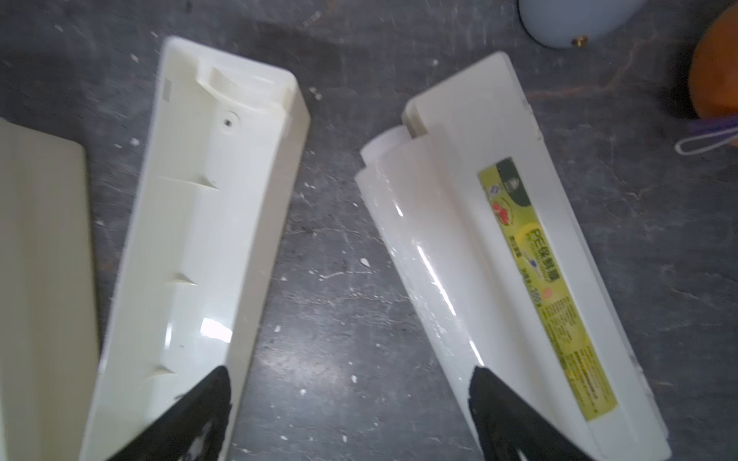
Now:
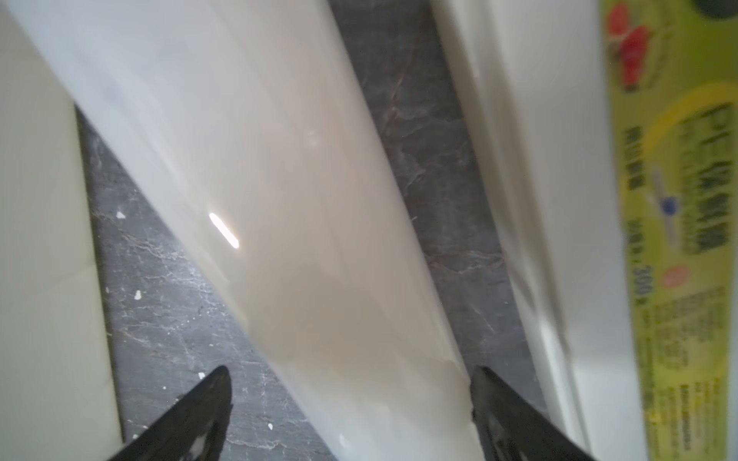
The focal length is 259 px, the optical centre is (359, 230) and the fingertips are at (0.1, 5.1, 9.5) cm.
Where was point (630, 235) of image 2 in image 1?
[523, 275]
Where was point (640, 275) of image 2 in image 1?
[534, 292]
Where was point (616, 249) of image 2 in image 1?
[521, 281]
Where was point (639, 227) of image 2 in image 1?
[525, 271]
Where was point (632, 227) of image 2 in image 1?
[523, 272]
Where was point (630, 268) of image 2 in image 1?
[529, 289]
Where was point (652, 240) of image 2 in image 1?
[532, 277]
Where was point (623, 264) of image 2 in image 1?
[526, 288]
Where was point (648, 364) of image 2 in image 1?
[554, 340]
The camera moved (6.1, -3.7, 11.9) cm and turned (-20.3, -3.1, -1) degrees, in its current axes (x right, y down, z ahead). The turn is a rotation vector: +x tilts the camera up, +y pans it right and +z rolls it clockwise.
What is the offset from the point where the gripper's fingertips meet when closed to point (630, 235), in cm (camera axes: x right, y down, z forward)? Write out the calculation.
Same point in image 1: (523, 275)
Lens distortion: small
Corrected for the turn = (523, 275) rotated by (20.3, 3.1, 1) degrees = (543, 185)
Disparity in x = 543 − 630 = -87 px
Pixels from centre = 543 − 359 = 184 px
Depth = (focal length × move right − pixels from centre × move ahead) ÷ disparity = (259 × 6.1 − 184 × 11.9) ÷ (-87) = (1579.9 − 2189.6) ÷ (-87) = -609.7 ÷ (-87) = 7.0 cm
Right of the camera = (x − centre x) × depth ÷ focal length = (630 − 359) × 7.0 ÷ 259 = 7.3 cm
Down from the camera = (y − centre y) × depth ÷ focal length = (235 − 230) × 7.0 ÷ 259 = 0.1 cm
From the fingertips = (right, down, depth) − fingertips = (7.3, 0.1, 7.0) − (0.1, 5.1, 9.5) = (7.2, -5.0, -2.5) cm
Between the fingers? no
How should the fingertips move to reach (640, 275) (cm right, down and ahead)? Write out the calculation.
Same point in image 1: (534, 292)
Lens distortion: small
Corrected for the turn = (534, 292) rotated by (20.3, 3.1, 1) degrees = (550, 203)
Disparity in x = 550 − 640 = -90 px
Pixels from centre = 550 − 359 = 191 px
Depth = (focal length × move right − pixels from centre × move ahead) ÷ disparity = (259 × 6.1 − 191 × 11.9) ÷ (-90) = (1579.9 − 2272.9) ÷ (-90) = -693 ÷ (-90) = 7.7 cm
Right of the camera ≈ 8.4 cm
Down from the camera ≈ 1.2 cm
From the fingertips = (right, down, depth) − fingertips = (8.4, 1.2, 7.7) − (0.1, 5.1, 9.5) = (8.3, -3.9, -1.8) cm
Between the fingers? no
